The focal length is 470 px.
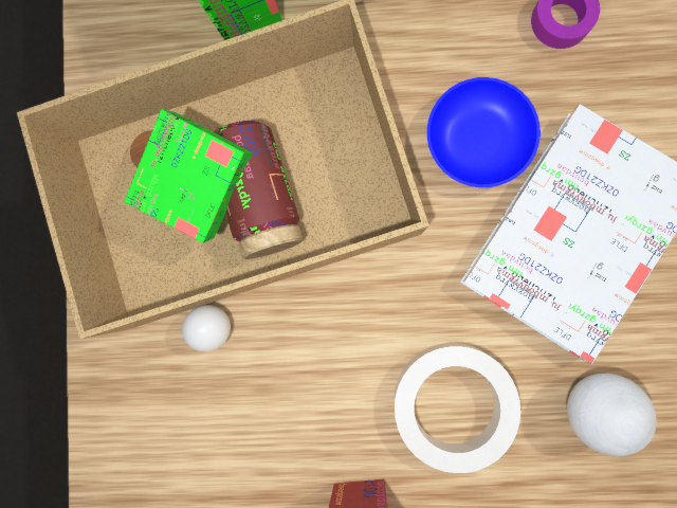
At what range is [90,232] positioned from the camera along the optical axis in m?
0.45

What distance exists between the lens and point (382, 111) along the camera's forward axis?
15.64 inches

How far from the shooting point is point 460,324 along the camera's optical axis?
440 millimetres

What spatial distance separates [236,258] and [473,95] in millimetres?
274

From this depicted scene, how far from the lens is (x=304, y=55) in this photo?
17.65 inches

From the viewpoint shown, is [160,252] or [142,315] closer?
[142,315]

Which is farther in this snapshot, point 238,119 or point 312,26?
point 238,119

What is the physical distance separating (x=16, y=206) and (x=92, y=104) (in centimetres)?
36.2

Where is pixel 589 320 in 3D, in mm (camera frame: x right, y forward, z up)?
(220, 405, -58)

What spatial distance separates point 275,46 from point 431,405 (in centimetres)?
35.6

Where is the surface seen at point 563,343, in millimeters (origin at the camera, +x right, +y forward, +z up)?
(197, 406, -78)

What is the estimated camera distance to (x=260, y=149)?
40.7cm

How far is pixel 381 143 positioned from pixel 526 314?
207mm

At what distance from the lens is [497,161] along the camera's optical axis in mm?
440

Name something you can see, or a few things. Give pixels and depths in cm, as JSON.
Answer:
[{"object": "bowl", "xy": [483, 132], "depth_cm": 44.3}, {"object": "jar", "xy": [260, 195], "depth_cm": 39.9}, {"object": "book", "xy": [584, 233], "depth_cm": 40.9}]

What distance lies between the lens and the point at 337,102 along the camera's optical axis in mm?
459

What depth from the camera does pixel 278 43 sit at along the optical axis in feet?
1.36
